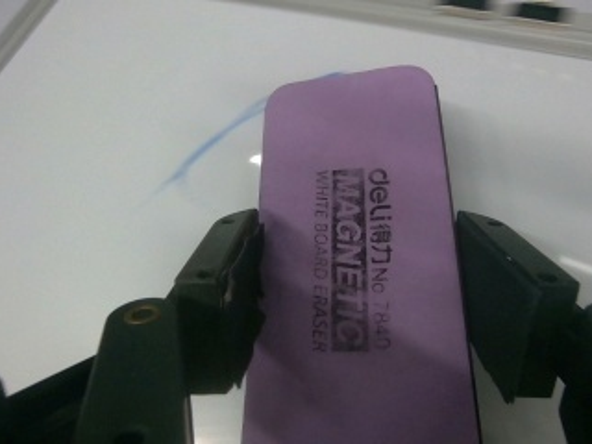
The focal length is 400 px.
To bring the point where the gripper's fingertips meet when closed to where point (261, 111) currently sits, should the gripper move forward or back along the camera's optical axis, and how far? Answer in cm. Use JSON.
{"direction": "forward", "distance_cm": 4.6}

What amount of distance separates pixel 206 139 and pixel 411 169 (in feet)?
0.316

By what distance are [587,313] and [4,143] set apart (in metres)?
0.230

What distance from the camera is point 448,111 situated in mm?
136

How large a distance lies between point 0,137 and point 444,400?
0.219 meters

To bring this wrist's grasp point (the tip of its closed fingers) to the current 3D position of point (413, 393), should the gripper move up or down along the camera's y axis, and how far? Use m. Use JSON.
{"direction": "down", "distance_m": 0.025}

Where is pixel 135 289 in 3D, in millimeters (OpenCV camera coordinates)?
(-56, 24, 144)

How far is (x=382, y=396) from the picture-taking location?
2.92 inches

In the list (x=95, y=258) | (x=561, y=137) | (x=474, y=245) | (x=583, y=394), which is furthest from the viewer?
(x=95, y=258)

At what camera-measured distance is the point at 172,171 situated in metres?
0.159

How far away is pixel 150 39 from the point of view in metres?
0.191

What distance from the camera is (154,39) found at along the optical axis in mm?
190

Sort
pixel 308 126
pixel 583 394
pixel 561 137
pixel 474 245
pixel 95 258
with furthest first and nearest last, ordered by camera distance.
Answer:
1. pixel 95 258
2. pixel 561 137
3. pixel 308 126
4. pixel 474 245
5. pixel 583 394

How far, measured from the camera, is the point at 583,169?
117mm

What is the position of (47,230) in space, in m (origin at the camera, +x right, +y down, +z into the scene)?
(-0.100, 0.003, 0.165)

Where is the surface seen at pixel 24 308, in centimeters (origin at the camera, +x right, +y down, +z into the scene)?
(-10.1, 3.2, 15.4)

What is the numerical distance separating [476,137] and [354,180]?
0.063m

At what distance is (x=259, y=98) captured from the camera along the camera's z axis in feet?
0.525

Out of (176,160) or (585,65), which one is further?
(176,160)

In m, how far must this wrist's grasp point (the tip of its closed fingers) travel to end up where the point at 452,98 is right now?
0.068

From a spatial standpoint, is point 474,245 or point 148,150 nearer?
point 474,245

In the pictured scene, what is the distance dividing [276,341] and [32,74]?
20.2 cm

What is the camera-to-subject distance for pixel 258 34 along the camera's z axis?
0.173 metres

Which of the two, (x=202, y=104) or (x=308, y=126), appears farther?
(x=202, y=104)

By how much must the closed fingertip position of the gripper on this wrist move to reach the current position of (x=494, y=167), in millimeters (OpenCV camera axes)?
(49, -24, 13)

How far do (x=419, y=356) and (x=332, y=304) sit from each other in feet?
0.064

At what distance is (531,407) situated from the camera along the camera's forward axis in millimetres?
89
